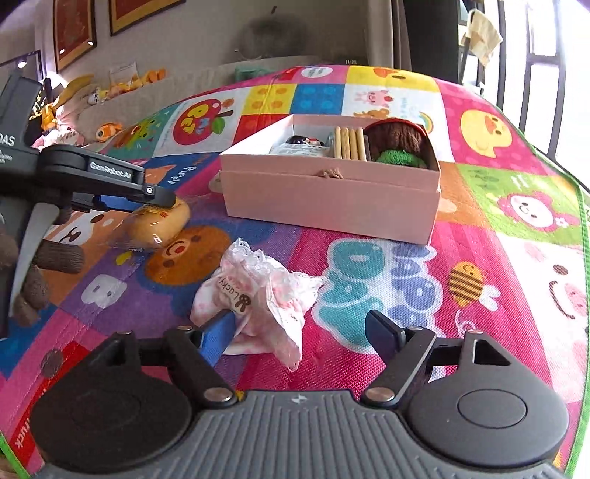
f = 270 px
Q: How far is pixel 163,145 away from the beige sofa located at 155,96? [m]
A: roughly 1.054 m
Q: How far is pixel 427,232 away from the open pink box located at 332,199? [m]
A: roughly 0.084 m
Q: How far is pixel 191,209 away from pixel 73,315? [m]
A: roughly 0.177 m
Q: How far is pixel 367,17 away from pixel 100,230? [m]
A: roughly 0.952 m
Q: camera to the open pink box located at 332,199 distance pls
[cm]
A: 22.5 cm or so.
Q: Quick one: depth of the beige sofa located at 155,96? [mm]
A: Close to 1205 mm.
